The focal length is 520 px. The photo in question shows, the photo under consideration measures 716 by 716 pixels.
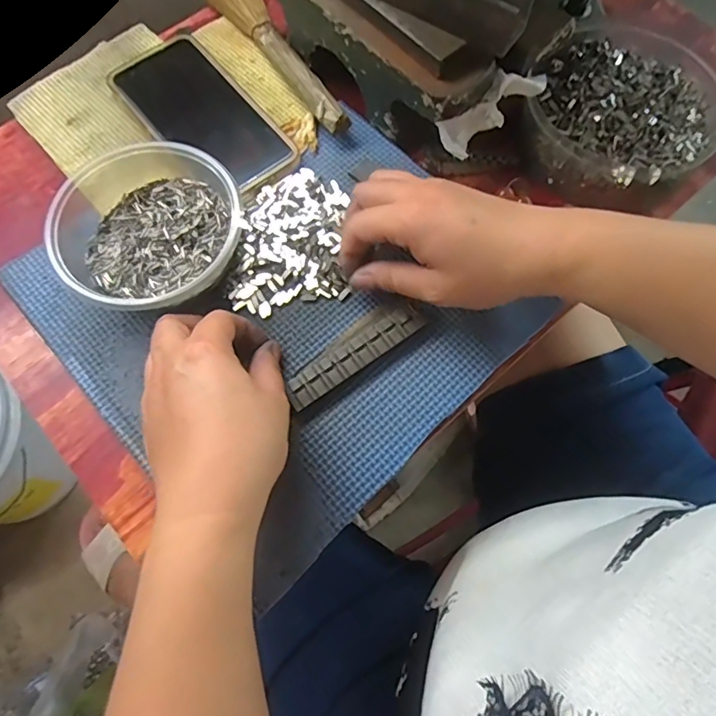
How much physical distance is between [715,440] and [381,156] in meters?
0.443

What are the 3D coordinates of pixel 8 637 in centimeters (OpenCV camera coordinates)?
(-58.5, 46.8, 86.8)

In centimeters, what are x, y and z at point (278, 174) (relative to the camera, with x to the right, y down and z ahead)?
(-5.7, -13.2, 37.4)

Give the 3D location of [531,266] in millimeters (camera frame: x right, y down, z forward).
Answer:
(90, -48, 269)

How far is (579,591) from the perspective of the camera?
249 millimetres

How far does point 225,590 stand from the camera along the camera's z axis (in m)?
0.233

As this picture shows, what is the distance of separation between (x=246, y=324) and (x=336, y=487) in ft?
0.362

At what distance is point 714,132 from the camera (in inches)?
14.64

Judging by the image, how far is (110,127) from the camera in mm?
396

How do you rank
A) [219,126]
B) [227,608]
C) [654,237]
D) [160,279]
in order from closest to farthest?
[227,608], [654,237], [160,279], [219,126]

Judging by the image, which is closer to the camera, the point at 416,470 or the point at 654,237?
the point at 654,237

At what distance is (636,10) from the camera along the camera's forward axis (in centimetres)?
45.2

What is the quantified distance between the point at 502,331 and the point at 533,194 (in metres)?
0.107

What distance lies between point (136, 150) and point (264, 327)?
13.6cm

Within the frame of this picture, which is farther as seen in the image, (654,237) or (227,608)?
(654,237)

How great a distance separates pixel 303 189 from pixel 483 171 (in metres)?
0.137

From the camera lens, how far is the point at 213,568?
0.729 ft

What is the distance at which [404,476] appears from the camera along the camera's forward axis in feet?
3.439

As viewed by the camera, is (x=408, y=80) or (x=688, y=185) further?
(x=688, y=185)

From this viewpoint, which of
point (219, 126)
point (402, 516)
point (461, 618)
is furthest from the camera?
point (402, 516)

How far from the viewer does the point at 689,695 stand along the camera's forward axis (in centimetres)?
16.2

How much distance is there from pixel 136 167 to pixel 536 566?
1.170ft

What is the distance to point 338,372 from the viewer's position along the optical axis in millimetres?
315
